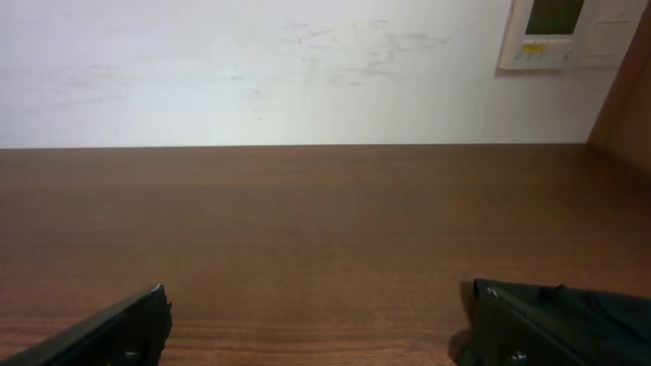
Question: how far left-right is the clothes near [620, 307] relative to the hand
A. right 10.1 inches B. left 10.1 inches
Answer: A.

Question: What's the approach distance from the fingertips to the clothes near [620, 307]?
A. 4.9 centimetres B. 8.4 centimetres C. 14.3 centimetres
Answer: C.

